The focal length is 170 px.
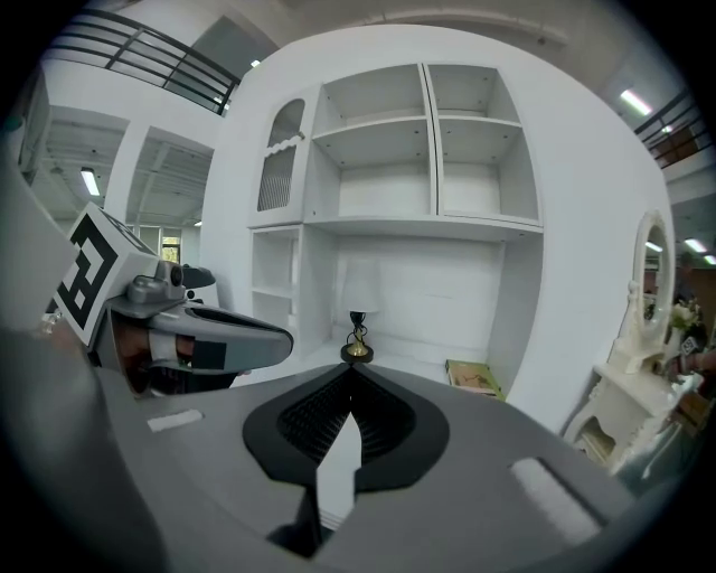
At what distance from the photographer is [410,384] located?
73mm

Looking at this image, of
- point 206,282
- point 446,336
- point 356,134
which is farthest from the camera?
point 206,282

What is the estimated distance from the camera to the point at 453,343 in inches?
23.80

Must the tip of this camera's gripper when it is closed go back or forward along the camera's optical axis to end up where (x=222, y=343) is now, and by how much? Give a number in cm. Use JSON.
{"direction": "back", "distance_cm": 1.9}

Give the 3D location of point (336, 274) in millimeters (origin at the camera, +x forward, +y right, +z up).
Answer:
(773, -87, 31)

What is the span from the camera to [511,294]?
0.429 m

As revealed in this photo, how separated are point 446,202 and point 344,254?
0.480 m

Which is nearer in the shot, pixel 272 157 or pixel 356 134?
pixel 356 134

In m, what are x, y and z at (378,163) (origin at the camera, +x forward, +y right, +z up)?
(0.634, 0.102, 0.503)

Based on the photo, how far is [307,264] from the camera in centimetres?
57.0

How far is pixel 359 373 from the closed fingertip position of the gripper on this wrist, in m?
0.018

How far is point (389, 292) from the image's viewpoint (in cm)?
69.0

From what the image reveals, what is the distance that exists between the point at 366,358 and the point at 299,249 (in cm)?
46.1

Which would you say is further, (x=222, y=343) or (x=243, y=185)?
(x=243, y=185)

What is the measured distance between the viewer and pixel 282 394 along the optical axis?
6.0 centimetres

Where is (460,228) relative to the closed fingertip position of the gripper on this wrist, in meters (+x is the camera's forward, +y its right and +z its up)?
(0.309, 0.301, 0.200)

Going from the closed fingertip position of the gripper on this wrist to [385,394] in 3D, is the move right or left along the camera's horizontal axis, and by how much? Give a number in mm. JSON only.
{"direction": "right", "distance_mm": 21}

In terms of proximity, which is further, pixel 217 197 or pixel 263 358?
pixel 217 197

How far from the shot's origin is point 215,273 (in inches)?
48.07

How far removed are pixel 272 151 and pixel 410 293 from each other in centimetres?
80.8

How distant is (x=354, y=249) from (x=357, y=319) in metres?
0.308

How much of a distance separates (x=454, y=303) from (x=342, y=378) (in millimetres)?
644

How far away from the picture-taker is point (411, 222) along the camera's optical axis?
1.386 ft

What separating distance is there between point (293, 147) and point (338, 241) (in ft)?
1.399

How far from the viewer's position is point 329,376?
0.086 meters

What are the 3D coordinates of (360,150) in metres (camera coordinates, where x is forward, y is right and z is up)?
(0.550, 0.023, 0.500)

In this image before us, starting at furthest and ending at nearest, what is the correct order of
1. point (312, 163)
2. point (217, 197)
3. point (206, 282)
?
point (217, 197)
point (206, 282)
point (312, 163)
